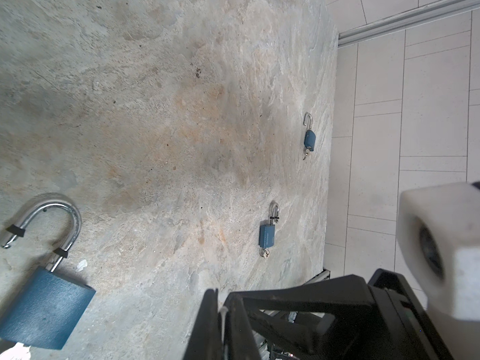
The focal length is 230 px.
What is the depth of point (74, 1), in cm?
17.2
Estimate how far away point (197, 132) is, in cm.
27.3
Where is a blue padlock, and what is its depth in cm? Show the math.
Location: (310, 136)
Edge pixels: (309, 113), (309, 151)
Span in the image = 151 - 113 = 38 px
True span ~ 9.0 cm
Depth = focal length * true span / span in the image = 230 * 9.0 / 38 = 54.5 cm
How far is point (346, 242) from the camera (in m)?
0.722
